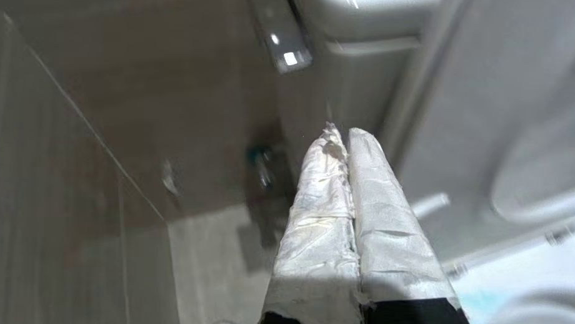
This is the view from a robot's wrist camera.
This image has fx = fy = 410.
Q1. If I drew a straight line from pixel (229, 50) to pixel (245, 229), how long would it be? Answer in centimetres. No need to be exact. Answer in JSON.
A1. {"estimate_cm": 53}

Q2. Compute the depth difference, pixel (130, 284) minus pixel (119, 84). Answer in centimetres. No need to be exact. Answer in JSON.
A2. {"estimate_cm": 11}

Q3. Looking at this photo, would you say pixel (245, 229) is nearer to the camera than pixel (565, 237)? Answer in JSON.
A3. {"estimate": false}

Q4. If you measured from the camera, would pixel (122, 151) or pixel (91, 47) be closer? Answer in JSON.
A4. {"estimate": "pixel (91, 47)"}

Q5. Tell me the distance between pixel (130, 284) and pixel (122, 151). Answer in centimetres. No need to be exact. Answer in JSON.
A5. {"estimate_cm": 22}

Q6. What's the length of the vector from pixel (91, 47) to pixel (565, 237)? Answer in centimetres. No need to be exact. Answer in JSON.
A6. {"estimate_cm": 63}

